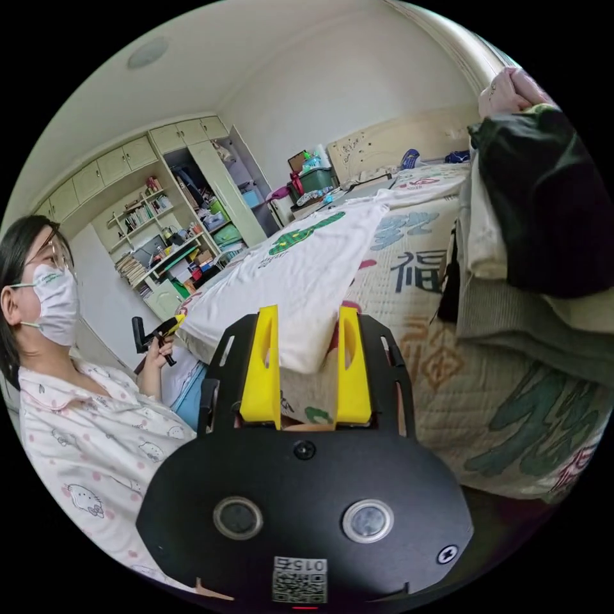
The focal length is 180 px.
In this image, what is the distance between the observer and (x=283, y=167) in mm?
2525

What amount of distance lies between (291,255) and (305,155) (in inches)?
107.01

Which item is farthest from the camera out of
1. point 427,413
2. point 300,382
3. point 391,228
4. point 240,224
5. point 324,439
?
point 240,224

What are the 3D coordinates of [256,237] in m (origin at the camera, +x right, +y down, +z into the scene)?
(-0.942, -1.387, 3.149)

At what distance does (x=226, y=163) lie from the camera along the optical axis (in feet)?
8.395

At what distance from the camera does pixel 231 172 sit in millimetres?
2732

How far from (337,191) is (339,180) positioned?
0.474 metres

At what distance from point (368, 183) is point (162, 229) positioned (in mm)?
3217

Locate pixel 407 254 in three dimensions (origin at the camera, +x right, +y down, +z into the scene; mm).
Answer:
(163, -93, 260)

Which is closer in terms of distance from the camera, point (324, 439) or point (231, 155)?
point (324, 439)

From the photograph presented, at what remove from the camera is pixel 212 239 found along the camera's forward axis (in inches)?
101.19

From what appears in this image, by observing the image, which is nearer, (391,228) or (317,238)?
(391,228)

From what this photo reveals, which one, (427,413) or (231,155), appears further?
(231,155)

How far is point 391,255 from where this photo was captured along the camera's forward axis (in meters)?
0.282

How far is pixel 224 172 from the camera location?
2.483 meters

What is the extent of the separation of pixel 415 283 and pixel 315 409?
7.99 inches

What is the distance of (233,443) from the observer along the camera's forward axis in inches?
1.81

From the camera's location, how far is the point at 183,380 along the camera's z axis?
76.0 centimetres

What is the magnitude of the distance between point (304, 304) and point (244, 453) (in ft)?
0.765

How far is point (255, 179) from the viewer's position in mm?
2905

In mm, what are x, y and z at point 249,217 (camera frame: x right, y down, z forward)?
(-1059, -1746, 2985)

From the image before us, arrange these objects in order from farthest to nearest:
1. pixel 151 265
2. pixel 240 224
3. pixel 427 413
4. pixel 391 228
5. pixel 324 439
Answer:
pixel 240 224
pixel 151 265
pixel 391 228
pixel 427 413
pixel 324 439

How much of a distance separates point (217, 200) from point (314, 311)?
3345 millimetres
